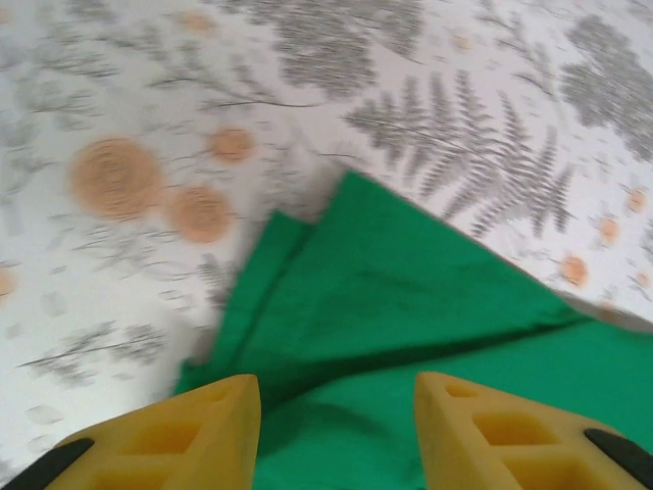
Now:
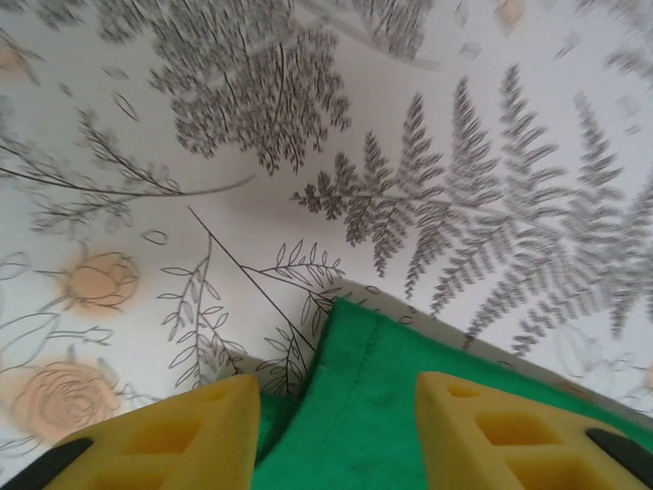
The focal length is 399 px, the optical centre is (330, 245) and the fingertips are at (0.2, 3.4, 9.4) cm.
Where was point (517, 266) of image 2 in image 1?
[472, 180]
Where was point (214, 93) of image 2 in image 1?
[304, 57]
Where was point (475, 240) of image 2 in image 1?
[446, 160]
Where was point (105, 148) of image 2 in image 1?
[242, 75]
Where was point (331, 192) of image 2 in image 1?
[364, 118]
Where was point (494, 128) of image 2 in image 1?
[455, 101]
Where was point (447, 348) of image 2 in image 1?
[429, 220]
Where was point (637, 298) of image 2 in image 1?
[547, 214]
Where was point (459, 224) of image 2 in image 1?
[436, 148]
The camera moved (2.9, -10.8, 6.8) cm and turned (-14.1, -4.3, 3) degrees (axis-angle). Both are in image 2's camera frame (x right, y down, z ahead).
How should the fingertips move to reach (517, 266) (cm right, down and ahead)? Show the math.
In image 1: (472, 180)
Lens distortion: small
Corrected for the turn = (472, 180) rotated by (14.1, 4.3, -3) degrees = (513, 59)
Disparity in y = 59 - 266 = -207 px
Pixels from centre = 59 - 245 = -186 px
Depth = (focal length * move down - pixels from centre * move ahead) / disparity = (399 * (-10.8) - (-186) * 6.8) / (-207) = (-4309.2 - (-1264.8)) / (-207) = -3044.4 / (-207) = 14.7 cm
Right of the camera = (x - centre x) * depth / focal length = (517 - 330) * 14.7 / 399 = 6.9 cm
Down from the camera = (y - centre y) * depth / focal length = (266 - 245) * 14.7 / 399 = 0.8 cm
From the fingertips = (right, down, depth) - fingertips = (6.9, 0.8, 14.7) - (0.2, 3.4, 9.4) = (6.7, -2.6, 5.3) cm
Would the fingertips close on that exact spot? no
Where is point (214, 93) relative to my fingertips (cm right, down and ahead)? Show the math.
In image 1: (304, 57)
Lens distortion: small
Corrected for the turn = (304, 57) rotated by (14.1, 4.3, -3) degrees = (318, -80)
Disparity in y = -80 - 93 = -173 px
Pixels from centre = -80 - 245 = -325 px
Depth = (focal length * move down - pixels from centre * move ahead) / disparity = (399 * (-10.8) - (-325) * 6.8) / (-173) = (-4309.2 - (-2210)) / (-173) = -2099.2 / (-173) = 12.1 cm
Right of the camera = (x - centre x) * depth / focal length = (214 - 330) * 12.1 / 399 = -3.5 cm
Down from the camera = (y - centre y) * depth / focal length = (93 - 245) * 12.1 / 399 = -4.6 cm
From the fingertips = (right, down, depth) - fingertips = (-3.5, -4.6, 12.1) - (0.2, 3.4, 9.4) = (-3.7, -8.0, 2.7) cm
Would the fingertips close on that exact spot? no
